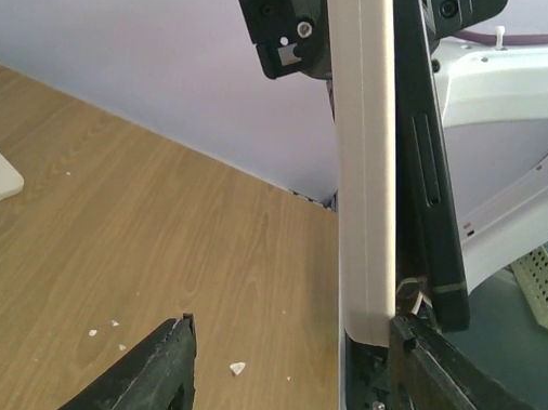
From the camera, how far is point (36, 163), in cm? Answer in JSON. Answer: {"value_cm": 53.2}
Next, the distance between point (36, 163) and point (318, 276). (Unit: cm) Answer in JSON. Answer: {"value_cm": 39.8}
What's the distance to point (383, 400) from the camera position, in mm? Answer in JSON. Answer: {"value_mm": 493}
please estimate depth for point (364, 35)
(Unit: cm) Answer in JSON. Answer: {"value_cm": 8.3}
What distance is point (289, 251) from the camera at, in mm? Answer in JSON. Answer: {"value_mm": 618}
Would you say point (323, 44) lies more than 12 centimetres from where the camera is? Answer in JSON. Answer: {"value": true}
